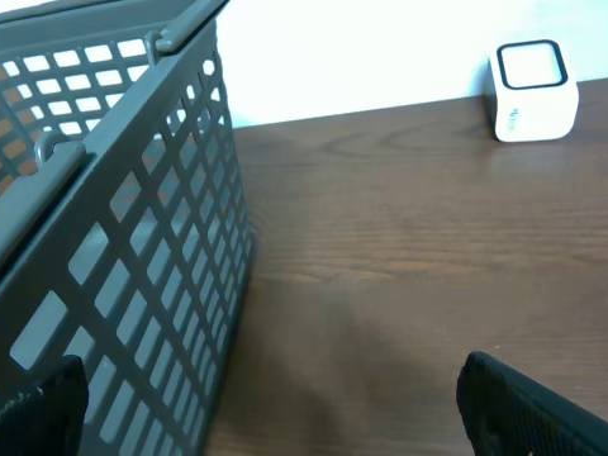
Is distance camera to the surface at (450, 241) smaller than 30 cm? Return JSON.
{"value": false}
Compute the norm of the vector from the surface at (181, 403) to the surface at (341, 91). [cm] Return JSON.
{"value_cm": 53.1}
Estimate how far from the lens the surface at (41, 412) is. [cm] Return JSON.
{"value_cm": 7.4}
